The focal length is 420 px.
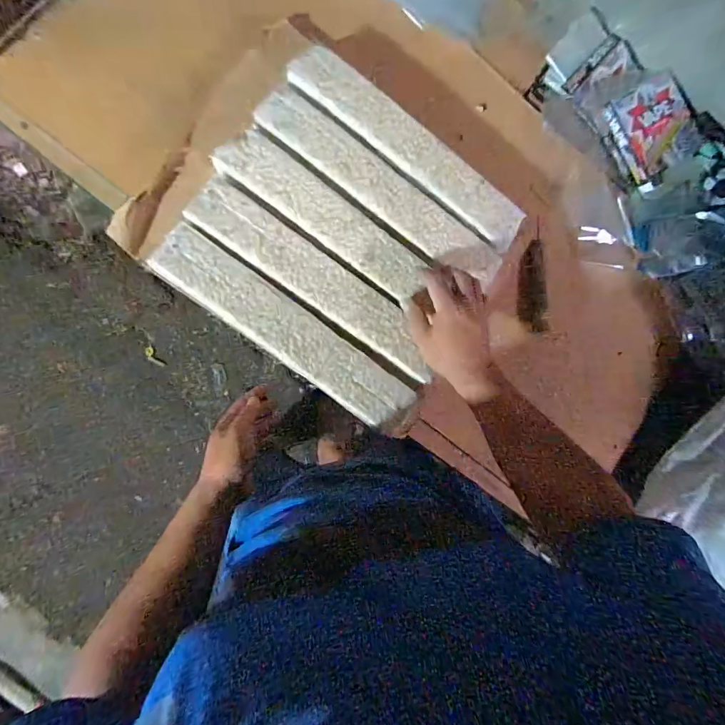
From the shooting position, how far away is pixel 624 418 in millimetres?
661

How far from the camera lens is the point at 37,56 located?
519 mm

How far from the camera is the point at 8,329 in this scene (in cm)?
131.1

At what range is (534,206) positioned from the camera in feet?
2.17

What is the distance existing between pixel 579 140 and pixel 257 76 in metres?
0.50

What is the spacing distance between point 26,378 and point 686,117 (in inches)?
68.80

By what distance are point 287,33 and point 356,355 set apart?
0.44 m

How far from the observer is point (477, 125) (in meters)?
0.65

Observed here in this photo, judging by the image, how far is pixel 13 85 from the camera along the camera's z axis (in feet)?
1.68

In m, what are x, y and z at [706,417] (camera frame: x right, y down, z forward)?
(0.537, 0.086, 0.651)

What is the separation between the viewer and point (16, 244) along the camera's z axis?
127.3 centimetres

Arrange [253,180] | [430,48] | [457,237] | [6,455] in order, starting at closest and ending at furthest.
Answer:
[253,180] → [457,237] → [430,48] → [6,455]

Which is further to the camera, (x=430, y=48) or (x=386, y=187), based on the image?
(x=430, y=48)

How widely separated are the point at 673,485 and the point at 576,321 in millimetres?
294

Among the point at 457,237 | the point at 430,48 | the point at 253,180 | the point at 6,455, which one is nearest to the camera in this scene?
the point at 253,180

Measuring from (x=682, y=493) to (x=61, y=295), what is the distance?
164.3cm

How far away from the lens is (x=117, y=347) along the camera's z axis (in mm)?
1277

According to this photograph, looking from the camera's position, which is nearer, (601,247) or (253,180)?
(253,180)

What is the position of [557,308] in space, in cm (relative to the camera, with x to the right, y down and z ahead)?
(31.7, -8.8, 67.8)

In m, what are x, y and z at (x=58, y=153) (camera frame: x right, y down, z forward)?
(-0.384, -0.264, 0.527)

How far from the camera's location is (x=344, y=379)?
1.736ft

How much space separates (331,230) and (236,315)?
0.16 meters

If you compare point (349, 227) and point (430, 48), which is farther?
point (430, 48)
